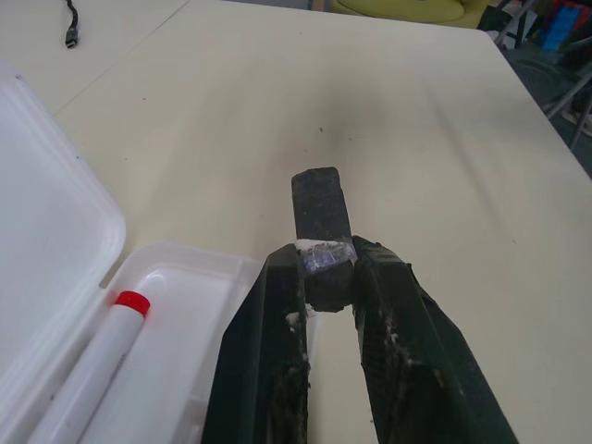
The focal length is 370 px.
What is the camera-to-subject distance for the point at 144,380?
0.140 m

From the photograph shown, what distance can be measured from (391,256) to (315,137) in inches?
7.83

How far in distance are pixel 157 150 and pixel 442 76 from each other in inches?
11.43

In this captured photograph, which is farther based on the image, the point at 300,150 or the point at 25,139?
the point at 300,150

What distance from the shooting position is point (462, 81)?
1.194ft

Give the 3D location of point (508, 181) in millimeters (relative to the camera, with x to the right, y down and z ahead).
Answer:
(148, -29, 253)

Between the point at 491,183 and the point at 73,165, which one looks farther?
the point at 491,183

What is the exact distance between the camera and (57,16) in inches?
16.42

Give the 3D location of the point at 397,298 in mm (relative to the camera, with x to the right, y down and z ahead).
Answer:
(20, 14, 71)

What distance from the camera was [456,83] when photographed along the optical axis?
36.1cm

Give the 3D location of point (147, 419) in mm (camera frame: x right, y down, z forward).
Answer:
(-53, 70, 131)

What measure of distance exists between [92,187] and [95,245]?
25 mm

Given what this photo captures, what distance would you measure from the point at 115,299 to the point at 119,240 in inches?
1.00

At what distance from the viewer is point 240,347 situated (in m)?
0.065

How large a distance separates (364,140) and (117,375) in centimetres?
21.7

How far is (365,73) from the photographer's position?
360 millimetres

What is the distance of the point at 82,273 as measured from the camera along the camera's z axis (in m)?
0.148

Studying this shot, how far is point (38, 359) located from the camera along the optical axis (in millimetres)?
128

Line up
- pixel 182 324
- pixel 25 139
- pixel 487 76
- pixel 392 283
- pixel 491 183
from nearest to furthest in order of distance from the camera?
pixel 392 283 < pixel 25 139 < pixel 182 324 < pixel 491 183 < pixel 487 76

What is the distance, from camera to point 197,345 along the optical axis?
15.3cm

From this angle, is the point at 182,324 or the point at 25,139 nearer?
the point at 25,139

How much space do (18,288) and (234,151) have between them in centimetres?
15.5

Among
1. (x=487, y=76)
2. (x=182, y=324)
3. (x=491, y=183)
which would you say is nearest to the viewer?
(x=182, y=324)
